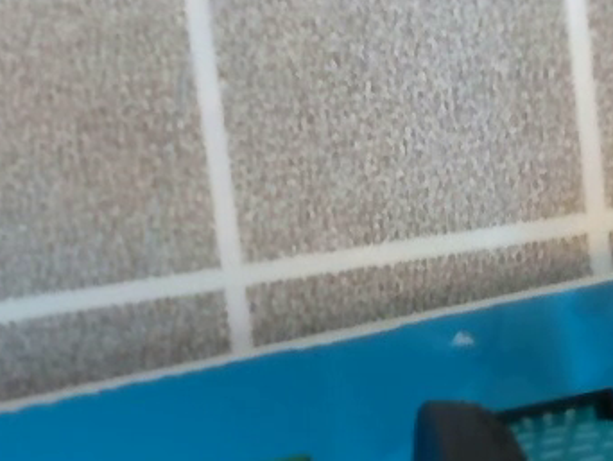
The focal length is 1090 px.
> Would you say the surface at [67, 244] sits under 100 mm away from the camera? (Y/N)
N.
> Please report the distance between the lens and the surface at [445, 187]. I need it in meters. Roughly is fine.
Approx. 0.16 m.
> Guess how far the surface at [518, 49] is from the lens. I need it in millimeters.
Approx. 167 mm.
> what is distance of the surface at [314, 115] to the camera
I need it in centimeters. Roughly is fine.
Approx. 16 cm.
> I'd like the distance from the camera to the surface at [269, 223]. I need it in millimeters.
Approx. 159 mm.
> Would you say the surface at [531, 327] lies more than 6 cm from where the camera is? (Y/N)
Y.
